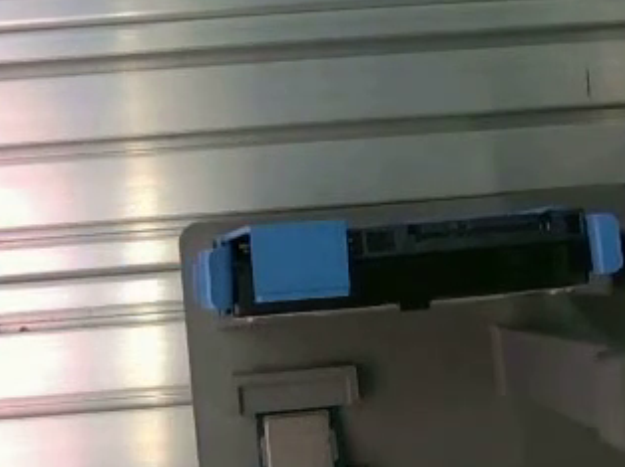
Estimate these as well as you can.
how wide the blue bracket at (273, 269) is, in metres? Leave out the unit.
0.026

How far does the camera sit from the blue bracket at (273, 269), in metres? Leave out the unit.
0.214

